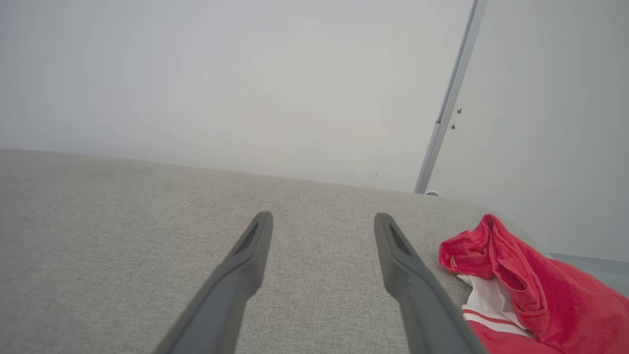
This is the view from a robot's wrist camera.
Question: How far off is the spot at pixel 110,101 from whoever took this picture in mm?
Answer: 578 millimeters

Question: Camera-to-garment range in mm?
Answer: 196 millimeters

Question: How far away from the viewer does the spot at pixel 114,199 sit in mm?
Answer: 338 millimeters

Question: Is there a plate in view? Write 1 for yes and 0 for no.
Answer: 0

